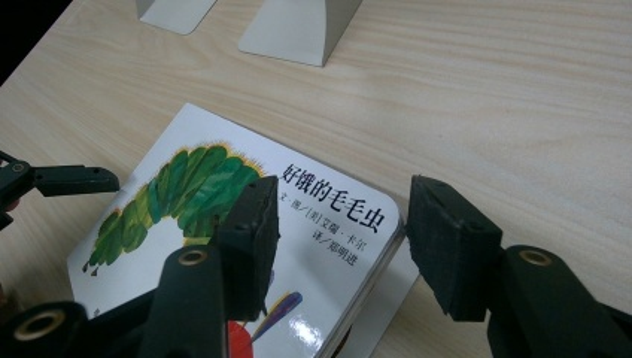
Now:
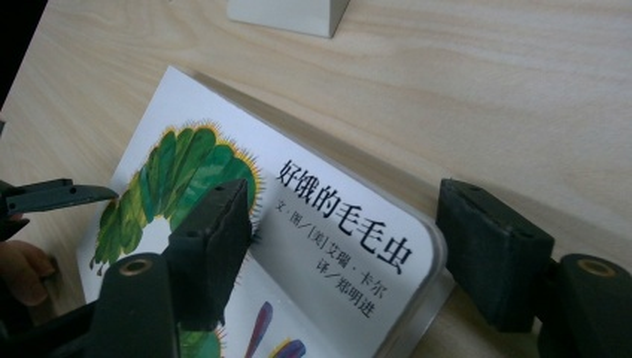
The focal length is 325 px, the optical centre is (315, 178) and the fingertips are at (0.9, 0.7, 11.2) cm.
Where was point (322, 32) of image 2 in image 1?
[316, 62]
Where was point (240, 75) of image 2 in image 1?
[248, 90]
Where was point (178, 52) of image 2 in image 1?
[190, 72]
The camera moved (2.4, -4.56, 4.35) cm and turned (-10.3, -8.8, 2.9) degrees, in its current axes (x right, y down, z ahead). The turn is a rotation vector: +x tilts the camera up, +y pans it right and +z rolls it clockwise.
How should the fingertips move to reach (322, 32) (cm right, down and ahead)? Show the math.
In image 1: (316, 62)
Lens distortion: small
With the camera's turn undone = (316, 62) rotated by (10.3, 8.8, -2.9) degrees = (361, -12)
Shift in y = -12 - 32 = -44 px
Pixels from centre = -12 - 178 = -190 px
Depth = (focal length * move down - pixels from centre * move ahead) / shift = (325 * (-4.56) - (-190) * 4.35) / (-44) = (-1482 - (-826.5)) / (-44) = -655.5 / (-44) = 14.9 cm
Right of the camera = (x - centre x) * depth / focal length = (322 - 315) * 14.9 / 325 = 0.3 cm
Down from the camera = (y - centre y) * depth / focal length = (32 - 178) * 14.9 / 325 = -6.7 cm
Offset = (right, down, depth) - fingertips = (0.3, -6.7, 14.9) - (0.9, 0.7, 11.2) = (-0.6, -7.4, 3.7) cm
Between the fingers? no
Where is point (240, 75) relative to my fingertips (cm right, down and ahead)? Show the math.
In image 1: (248, 90)
Lens distortion: small
With the camera's turn undone = (248, 90) rotated by (10.3, 8.8, -2.9) degrees = (290, 28)
Shift in x = 290 - 240 = 50 px
Pixels from centre = 290 - 315 = -25 px
Depth = (focal length * move right - pixels from centre * move ahead) / shift = (325 * 2.4 - (-25) * 4.35) / 50 = (780 - (-108.75)) / 50 = 888.75 / 50 = 17.8 cm
Right of the camera = (x - centre x) * depth / focal length = (240 - 315) * 17.8 / 325 = -4.1 cm
Down from the camera = (y - centre y) * depth / focal length = (75 - 178) * 17.8 / 325 = -5.6 cm
Offset = (right, down, depth) - fingertips = (-4.1, -5.6, 17.8) - (0.9, 0.7, 11.2) = (-5.0, -6.3, 6.6) cm
Between the fingers? no
